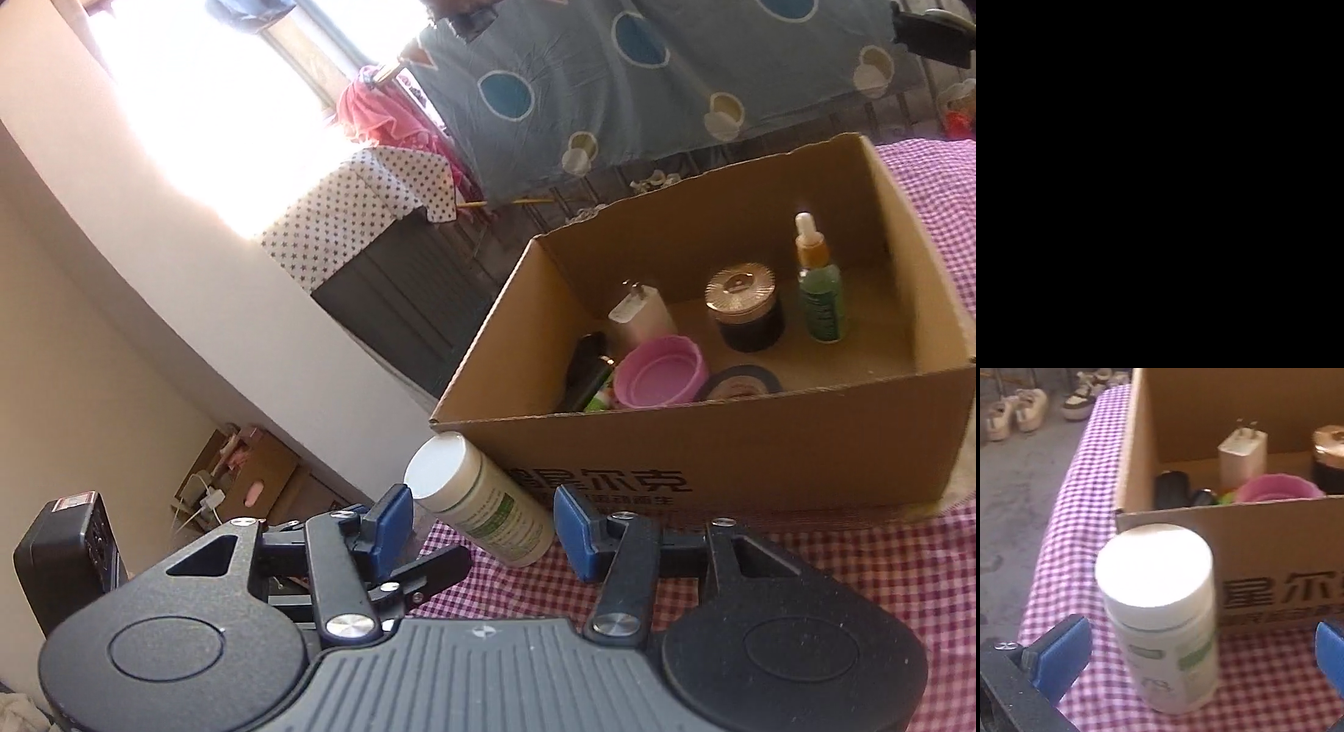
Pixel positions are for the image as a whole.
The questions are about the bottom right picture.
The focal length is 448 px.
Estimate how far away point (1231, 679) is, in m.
0.253
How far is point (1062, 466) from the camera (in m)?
1.270
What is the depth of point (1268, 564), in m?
0.232
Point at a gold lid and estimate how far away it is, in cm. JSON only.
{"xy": [1343, 460], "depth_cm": 36.0}
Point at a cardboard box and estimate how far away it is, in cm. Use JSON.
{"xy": [1322, 556], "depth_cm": 23.2}
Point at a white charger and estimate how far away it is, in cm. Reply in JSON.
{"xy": [1242, 458], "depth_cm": 35.8}
